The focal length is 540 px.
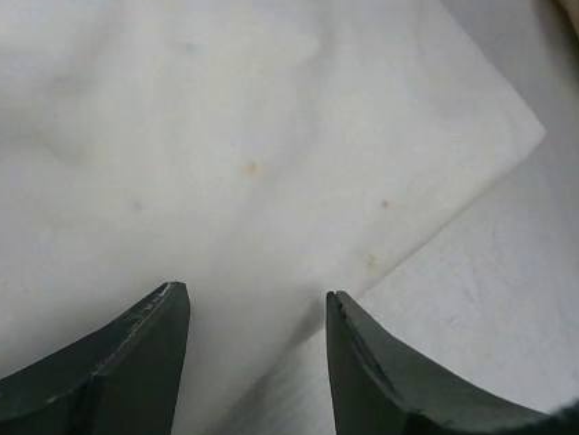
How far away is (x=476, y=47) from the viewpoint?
260mm

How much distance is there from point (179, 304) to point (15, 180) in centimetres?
5.4

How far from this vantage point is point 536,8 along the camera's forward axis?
324 millimetres

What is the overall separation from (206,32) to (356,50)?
6.3cm

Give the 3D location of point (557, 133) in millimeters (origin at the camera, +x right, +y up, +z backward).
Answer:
(142, 44, -292)

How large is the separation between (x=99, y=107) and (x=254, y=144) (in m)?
0.05

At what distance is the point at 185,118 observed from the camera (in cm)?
16.8

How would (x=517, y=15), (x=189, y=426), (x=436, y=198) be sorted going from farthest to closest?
(x=517, y=15)
(x=436, y=198)
(x=189, y=426)

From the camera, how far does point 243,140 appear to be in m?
0.18

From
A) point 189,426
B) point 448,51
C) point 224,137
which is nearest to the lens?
point 189,426

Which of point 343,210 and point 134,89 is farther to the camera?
point 343,210

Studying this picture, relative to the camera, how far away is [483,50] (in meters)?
0.28

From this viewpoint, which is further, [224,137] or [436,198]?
[436,198]

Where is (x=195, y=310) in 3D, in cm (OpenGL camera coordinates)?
(-2.7, -2.6, -15.3)

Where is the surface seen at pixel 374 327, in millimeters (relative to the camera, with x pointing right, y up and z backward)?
(17, -23, -111)

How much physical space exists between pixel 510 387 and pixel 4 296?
0.19 meters

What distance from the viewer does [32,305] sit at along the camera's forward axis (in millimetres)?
132

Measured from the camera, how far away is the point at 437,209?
21.1cm

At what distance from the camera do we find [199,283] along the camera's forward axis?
156mm

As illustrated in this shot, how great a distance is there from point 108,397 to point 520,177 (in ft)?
0.76

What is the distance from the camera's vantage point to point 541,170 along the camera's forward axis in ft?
0.90

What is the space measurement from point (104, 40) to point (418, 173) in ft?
0.40

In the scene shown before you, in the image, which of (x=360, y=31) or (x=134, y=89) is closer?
(x=134, y=89)
